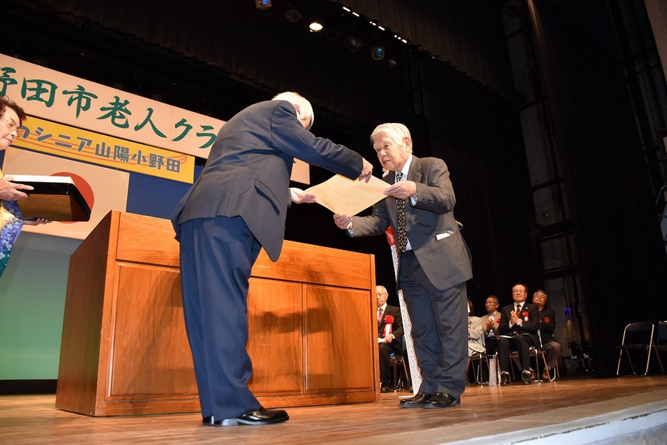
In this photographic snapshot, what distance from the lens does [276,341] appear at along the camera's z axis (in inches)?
99.1

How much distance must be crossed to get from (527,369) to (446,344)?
4402 mm

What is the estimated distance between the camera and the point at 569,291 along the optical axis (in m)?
8.80

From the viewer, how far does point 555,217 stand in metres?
9.20

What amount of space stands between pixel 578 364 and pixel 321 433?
27.8 feet

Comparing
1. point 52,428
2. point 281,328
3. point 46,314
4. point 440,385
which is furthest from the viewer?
point 46,314

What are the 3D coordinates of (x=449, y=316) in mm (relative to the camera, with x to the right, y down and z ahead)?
(490, 395, 2199)

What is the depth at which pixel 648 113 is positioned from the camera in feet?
30.5

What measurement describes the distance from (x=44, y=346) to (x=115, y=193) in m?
1.62

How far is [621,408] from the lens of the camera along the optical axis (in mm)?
1345

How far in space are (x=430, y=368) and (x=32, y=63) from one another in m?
5.10

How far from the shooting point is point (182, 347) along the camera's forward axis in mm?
2271

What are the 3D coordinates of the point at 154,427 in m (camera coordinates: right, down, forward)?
(-0.53, 0.61, 1.54)

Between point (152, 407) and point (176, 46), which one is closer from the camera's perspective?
point (152, 407)

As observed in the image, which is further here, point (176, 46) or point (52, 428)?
point (176, 46)

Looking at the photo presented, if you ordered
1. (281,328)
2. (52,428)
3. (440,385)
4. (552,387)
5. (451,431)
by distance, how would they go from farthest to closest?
(552,387) → (281,328) → (440,385) → (52,428) → (451,431)

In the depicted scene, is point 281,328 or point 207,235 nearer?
point 207,235

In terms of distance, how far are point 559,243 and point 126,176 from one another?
7165 mm

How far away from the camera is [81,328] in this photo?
2373 millimetres

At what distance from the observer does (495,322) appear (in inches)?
268

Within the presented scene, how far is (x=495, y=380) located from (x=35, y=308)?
4.88 meters

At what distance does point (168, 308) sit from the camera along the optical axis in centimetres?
228

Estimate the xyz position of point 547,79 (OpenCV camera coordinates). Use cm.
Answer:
(301, -201, 732)
